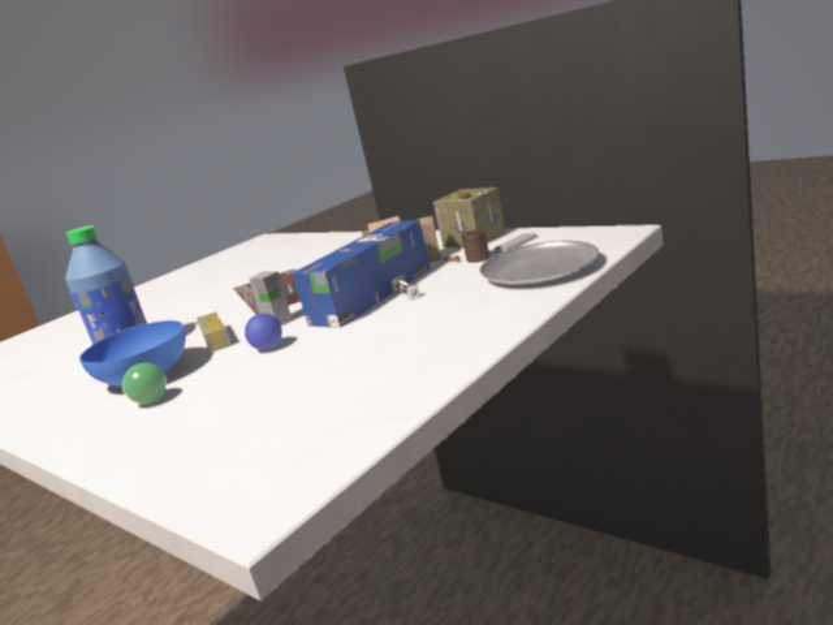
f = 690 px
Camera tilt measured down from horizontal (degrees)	20°
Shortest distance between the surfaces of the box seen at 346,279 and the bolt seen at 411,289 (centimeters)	0.5 centimetres
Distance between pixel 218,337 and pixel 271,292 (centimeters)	8.3 centimetres
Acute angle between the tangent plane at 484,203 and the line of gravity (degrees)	1°
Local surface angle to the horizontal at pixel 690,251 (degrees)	90°
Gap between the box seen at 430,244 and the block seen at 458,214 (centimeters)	2.6 centimetres
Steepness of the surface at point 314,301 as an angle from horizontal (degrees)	90°
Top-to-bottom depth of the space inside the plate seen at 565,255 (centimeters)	1.1 centimetres
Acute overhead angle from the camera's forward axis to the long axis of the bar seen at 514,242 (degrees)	54°
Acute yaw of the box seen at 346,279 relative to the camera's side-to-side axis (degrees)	56°
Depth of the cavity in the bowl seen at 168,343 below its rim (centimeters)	4.3 centimetres
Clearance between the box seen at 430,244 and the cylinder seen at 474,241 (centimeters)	4.4 centimetres
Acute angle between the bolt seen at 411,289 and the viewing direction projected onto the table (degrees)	20°
